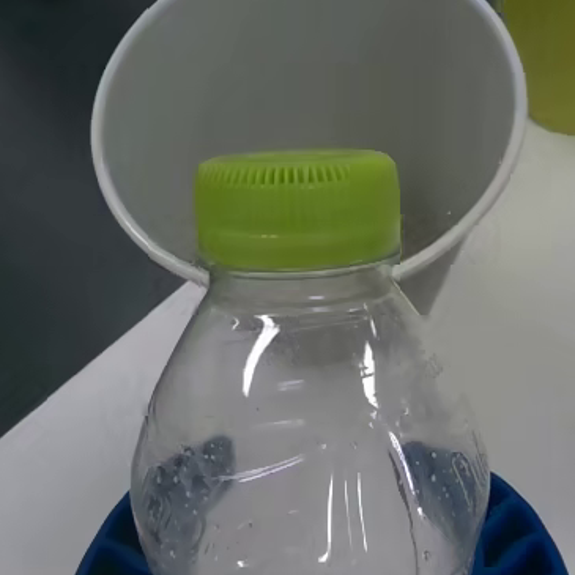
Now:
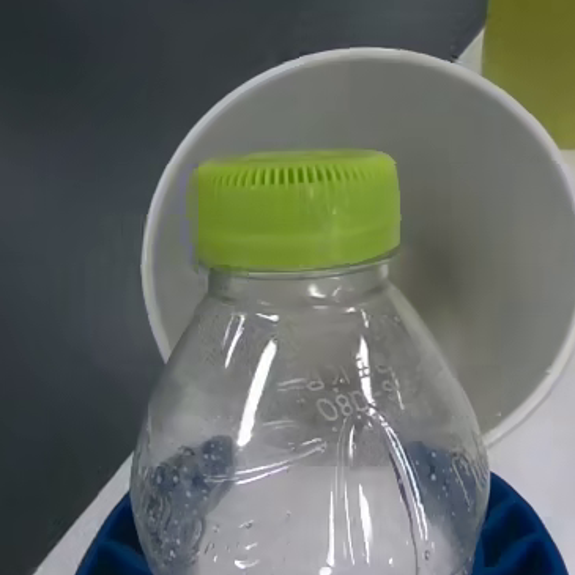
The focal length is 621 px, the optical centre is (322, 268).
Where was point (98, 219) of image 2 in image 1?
hidden
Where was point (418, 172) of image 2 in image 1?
[398, 100]
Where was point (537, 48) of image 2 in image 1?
[537, 13]
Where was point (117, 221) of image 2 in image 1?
hidden
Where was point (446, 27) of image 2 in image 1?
hidden
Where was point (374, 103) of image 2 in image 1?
[356, 9]
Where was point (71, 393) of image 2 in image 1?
hidden
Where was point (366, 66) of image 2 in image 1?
out of view
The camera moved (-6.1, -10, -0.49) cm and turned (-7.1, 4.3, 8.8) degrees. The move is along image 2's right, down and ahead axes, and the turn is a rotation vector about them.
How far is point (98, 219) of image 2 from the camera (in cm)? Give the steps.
In image 1: hidden, so can't triangulate
Estimated depth ~ 132.9 cm
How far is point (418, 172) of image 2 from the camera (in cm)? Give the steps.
In image 1: (398, 100)
Lens distortion: small
Corrected for the turn = (398, 100) rotated by (7.1, -4.3, -8.8) degrees = (320, 9)
Parallax in y = 9 - 172 = -163 px
Pixels from centre = 9 - 268 = -259 px
Depth = (focal length * move down - pixels from centre * move ahead) / parallax = (621 * (-10) - (-259) * (-0.49)) / (-163) = (-6210 - 126.91) / (-163) = -6336.91 / (-163) = 38.9 cm
